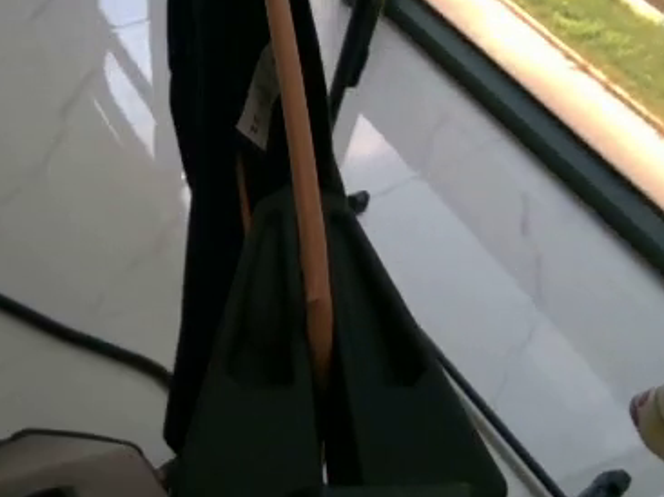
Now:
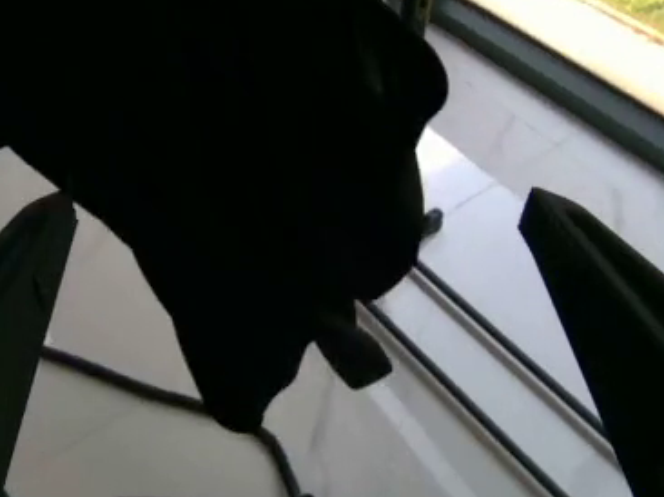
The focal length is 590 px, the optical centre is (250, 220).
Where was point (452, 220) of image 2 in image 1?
[376, 202]
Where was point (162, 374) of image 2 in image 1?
[81, 317]
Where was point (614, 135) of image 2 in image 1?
[531, 145]
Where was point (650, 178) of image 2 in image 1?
[556, 189]
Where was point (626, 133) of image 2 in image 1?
[543, 145]
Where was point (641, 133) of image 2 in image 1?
[555, 147]
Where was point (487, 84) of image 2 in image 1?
[427, 81]
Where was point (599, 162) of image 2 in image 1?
[515, 168]
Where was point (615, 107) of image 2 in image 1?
[537, 120]
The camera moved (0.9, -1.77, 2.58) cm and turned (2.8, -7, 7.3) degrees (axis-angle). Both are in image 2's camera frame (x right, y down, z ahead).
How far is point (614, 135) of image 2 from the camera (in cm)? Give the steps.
Match in image 1: (531, 145)
Lens distortion: small
Corrected for the turn = (531, 145) rotated by (-2.8, 7, -7.3) degrees = (612, 128)
Disparity in y = 128 - 135 = -7 px, too small to triangulate
Estimated depth ≈ 112.7 cm
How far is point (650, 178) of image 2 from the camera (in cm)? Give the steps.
Match in image 1: (556, 189)
Lens distortion: small
Corrected for the turn = (556, 189) rotated by (-2.8, 7, -7.3) degrees = (648, 170)
Disparity in y = 170 - 178 = -8 px, too small to triangulate
Estimated depth ≈ 107.1 cm
